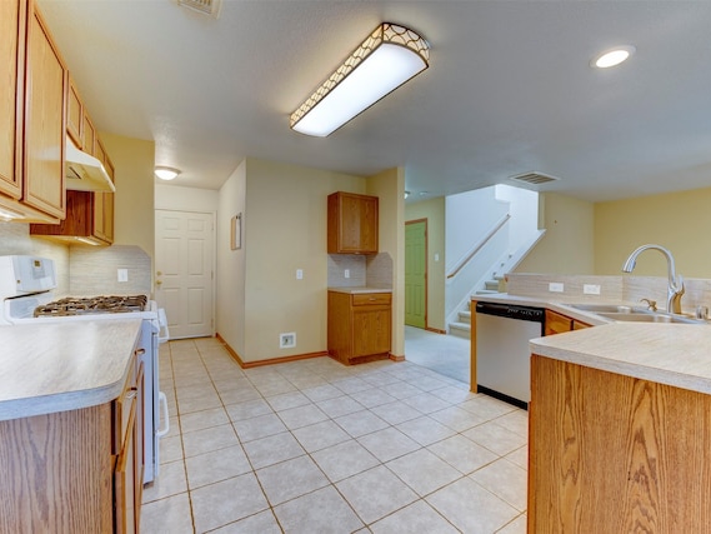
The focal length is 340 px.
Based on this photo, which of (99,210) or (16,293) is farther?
(99,210)

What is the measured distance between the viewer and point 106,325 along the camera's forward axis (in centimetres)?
157

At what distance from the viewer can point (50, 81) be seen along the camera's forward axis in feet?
4.57

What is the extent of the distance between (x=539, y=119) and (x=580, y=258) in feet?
15.3

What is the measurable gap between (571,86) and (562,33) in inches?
25.9

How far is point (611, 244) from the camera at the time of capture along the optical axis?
20.6 feet

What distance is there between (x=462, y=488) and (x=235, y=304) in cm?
323

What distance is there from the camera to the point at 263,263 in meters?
3.87

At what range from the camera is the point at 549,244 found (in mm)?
5855

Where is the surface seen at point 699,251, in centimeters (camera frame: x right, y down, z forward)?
(538, -23, 522)

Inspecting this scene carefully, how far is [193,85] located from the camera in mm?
2235

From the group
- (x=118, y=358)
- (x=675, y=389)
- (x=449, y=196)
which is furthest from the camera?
(x=449, y=196)

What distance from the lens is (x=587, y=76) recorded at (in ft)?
6.98

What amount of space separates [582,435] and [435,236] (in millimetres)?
5100

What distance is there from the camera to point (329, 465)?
77.7 inches

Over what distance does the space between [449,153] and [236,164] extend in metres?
2.46

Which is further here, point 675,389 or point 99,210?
point 99,210

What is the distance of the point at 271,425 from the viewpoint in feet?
8.05

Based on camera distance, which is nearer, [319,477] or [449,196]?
[319,477]

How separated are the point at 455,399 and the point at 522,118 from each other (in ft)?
7.99

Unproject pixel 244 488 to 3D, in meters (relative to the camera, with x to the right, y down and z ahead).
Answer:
(-0.59, 1.17, 1.78)

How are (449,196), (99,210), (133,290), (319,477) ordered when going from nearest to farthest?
(319,477) < (99,210) < (133,290) < (449,196)

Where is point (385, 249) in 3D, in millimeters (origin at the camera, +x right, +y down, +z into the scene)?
(383, -221, 4260)
